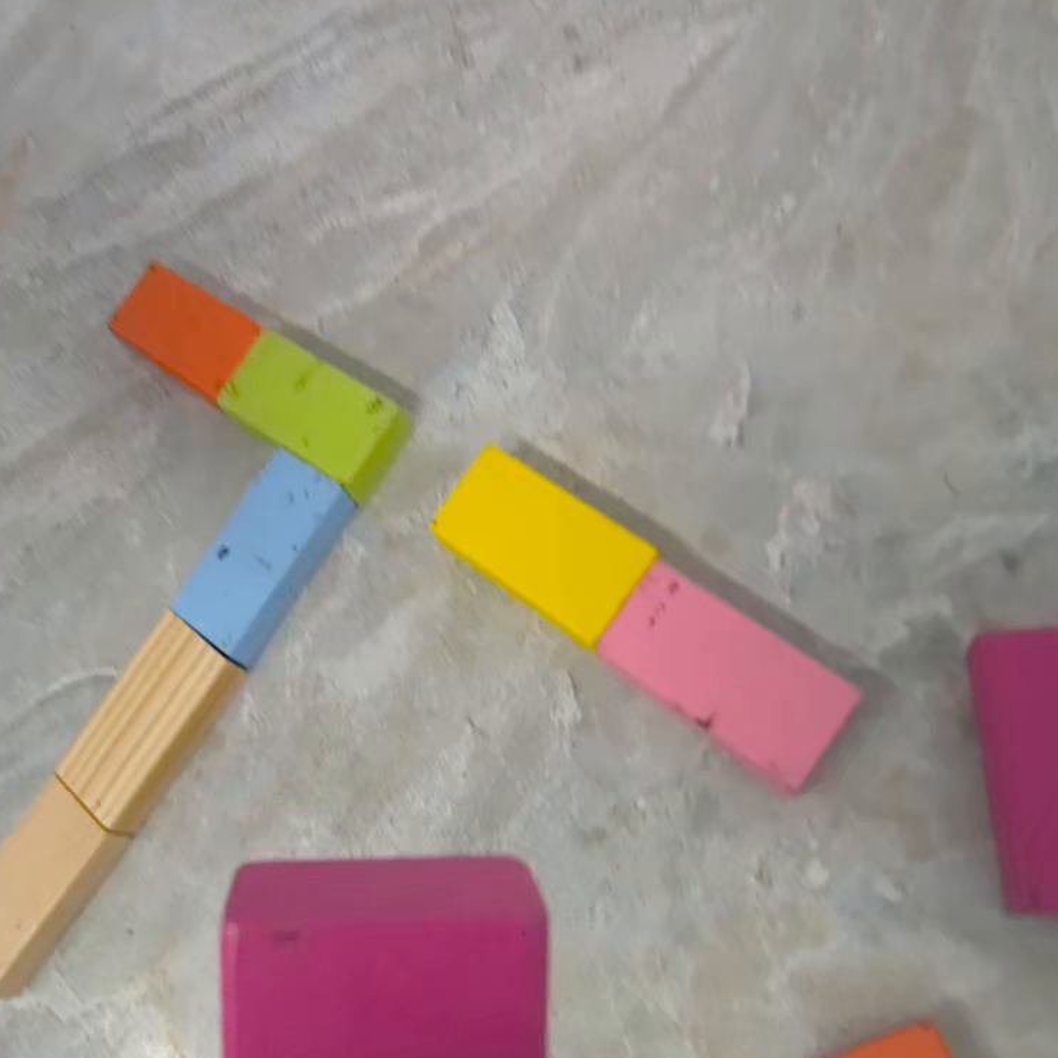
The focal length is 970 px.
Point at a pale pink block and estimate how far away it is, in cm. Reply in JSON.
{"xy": [684, 646], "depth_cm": 25.4}
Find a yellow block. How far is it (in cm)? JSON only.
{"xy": [559, 557], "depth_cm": 27.3}
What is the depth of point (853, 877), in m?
0.238
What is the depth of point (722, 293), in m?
0.299
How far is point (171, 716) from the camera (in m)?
0.299
